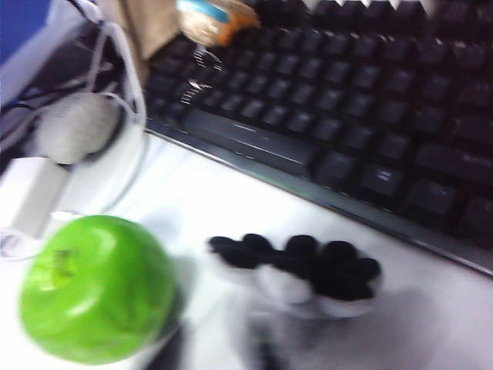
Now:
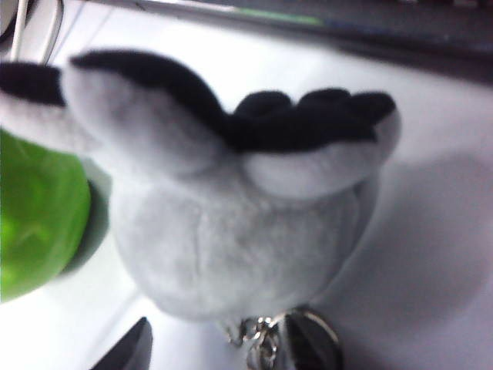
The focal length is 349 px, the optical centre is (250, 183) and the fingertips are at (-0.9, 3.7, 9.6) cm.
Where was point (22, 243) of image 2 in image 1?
[147, 322]
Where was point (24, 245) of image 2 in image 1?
[148, 323]
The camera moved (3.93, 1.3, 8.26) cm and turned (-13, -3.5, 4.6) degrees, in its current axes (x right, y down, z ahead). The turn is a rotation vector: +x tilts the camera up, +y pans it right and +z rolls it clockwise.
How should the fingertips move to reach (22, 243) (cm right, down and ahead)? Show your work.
Same point in image 1: (147, 322)
Lens distortion: small
With the camera's turn undone = (147, 322) rotated by (13, 3.5, -4.6) degrees = (183, 241)
Disparity in x = 183 - 22 = 161 px
Pixels from centre = 183 - 250 = -67 px
Depth = (focal length * move right - pixels from centre * move ahead) / disparity = (349 * 3.93 - (-67) * 8.26) / 161 = (1371.57 - (-553.42)) / 161 = 1924.99 / 161 = 12.0 cm
Right of the camera = (x - centre x) * depth / focal length = (22 - 250) * 12.0 / 349 = -7.8 cm
Down from the camera = (y - centre y) * depth / focal length = (243 - 183) * 12.0 / 349 = 2.1 cm
Offset = (right, down, depth) - fingertips = (-7.8, 2.1, 12.0) - (-0.9, 3.7, 9.6) = (-6.9, -1.6, 2.4) cm
Is that point where the fingertips would close? no
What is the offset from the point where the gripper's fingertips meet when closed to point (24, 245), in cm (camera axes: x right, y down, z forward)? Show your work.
Same point in image 1: (148, 323)
Lens distortion: small
With the camera's turn undone = (148, 323) rotated by (13, 3.5, -4.6) degrees = (184, 242)
Disparity in x = 184 - 24 = 160 px
Pixels from centre = 184 - 250 = -66 px
Depth = (focal length * move right - pixels from centre * move ahead) / disparity = (349 * 3.93 - (-66) * 8.26) / 160 = (1371.57 - (-545.16)) / 160 = 1916.73 / 160 = 12.0 cm
Right of the camera = (x - centre x) * depth / focal length = (24 - 250) * 12.0 / 349 = -7.8 cm
Down from the camera = (y - centre y) * depth / focal length = (245 - 183) * 12.0 / 349 = 2.1 cm
Offset = (right, down, depth) - fingertips = (-7.8, 2.1, 12.0) - (-0.9, 3.7, 9.6) = (-6.9, -1.6, 2.4) cm
Is that point where the fingertips would close? no
